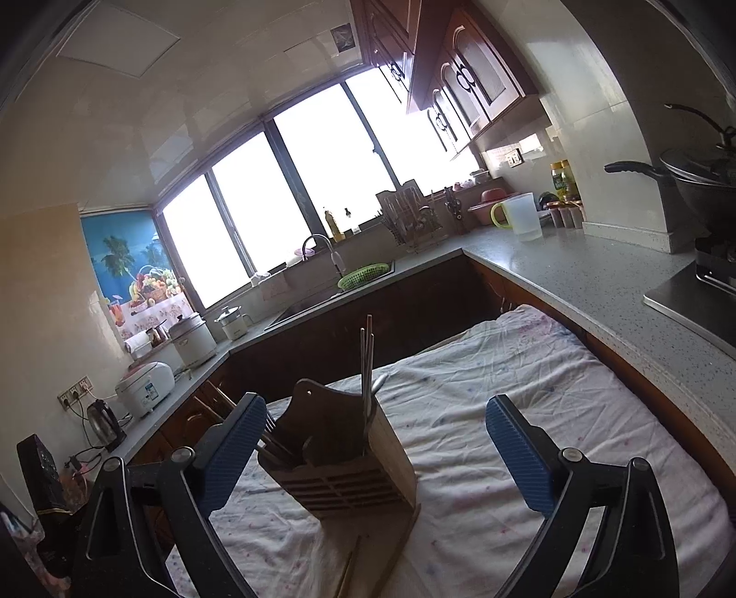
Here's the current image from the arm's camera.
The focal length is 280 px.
Input: How far is the spot at (439,238) away from the spot at (549,198)? In centimeters, please. Roughly is fine.
Output: Approximately 73 cm.
Input: How distant is the spot at (395,234) from the spot at (307,183)? In centimeters, please. Roughly is fine.
Output: Approximately 86 cm.
Input: What is the distance between the camera and the spot at (278,506)? In centimeters, please. Roughly is fine.
Output: Approximately 36 cm.
Input: If I'm looking through this camera, how far away is the spot at (307,183)? In centimeters, please. Roughly is fine.
Output: Approximately 190 cm.
Input: the camera and the spot at (433,478) less than 20 cm apart? Yes or no?
Output: No.
